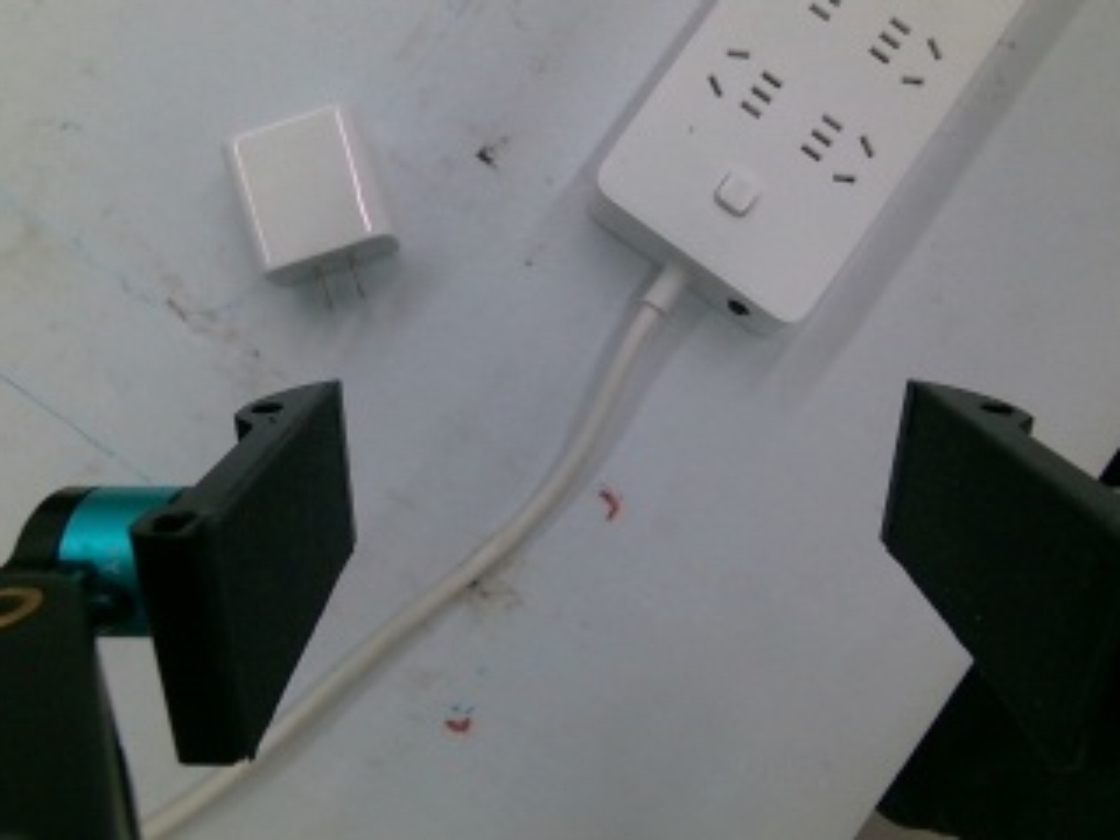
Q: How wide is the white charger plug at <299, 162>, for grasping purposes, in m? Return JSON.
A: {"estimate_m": 0.043}
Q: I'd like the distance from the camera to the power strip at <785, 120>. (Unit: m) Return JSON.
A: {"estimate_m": 0.253}
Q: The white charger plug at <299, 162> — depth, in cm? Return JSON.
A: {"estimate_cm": 25.2}
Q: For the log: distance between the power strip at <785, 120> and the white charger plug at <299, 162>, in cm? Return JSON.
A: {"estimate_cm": 16.3}
